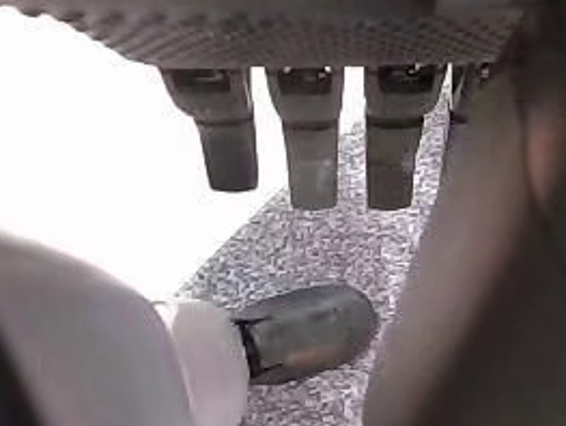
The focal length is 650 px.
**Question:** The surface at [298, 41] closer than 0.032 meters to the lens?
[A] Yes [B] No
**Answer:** [B] No

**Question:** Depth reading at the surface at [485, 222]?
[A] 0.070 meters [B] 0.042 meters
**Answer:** [A] 0.070 meters

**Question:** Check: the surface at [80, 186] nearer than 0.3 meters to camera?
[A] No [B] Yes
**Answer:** [A] No

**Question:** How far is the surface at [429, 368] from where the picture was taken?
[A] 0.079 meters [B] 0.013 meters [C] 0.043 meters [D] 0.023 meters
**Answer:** [A] 0.079 meters

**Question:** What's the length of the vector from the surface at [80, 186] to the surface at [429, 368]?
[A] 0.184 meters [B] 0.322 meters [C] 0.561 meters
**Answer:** [C] 0.561 meters

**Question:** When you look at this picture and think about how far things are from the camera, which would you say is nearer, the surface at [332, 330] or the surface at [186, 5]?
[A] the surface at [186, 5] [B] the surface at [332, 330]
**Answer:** [A] the surface at [186, 5]

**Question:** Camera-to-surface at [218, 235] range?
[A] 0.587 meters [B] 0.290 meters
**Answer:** [A] 0.587 meters

